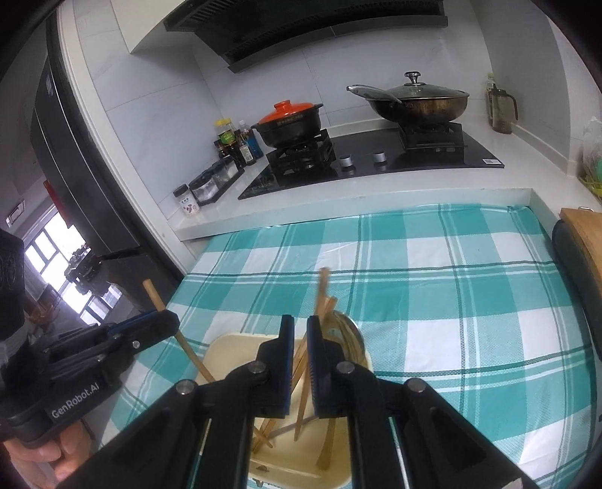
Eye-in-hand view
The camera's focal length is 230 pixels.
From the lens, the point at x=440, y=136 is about 48.0 cm away.
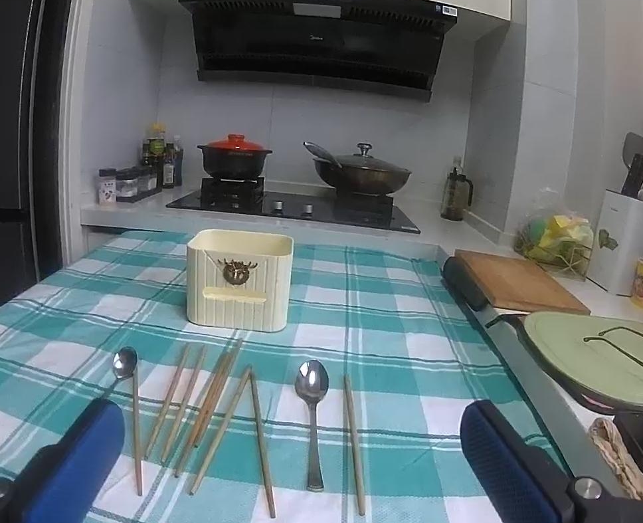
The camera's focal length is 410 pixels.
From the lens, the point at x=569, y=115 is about 100.3 cm away.
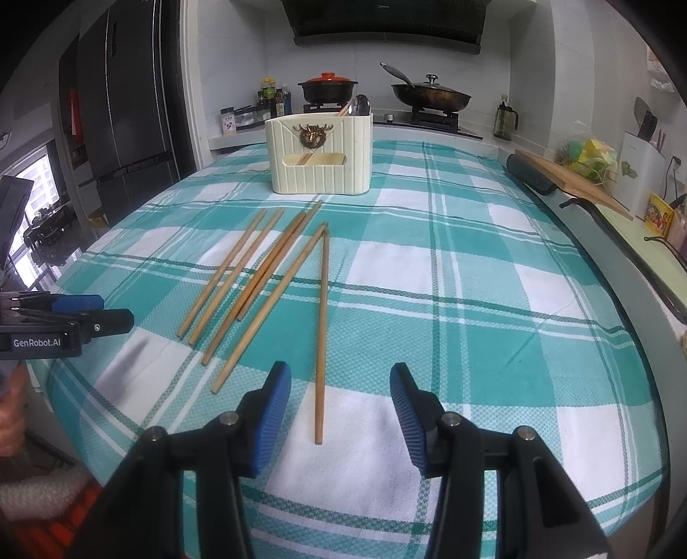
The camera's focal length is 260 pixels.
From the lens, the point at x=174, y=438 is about 6.7 cm away.
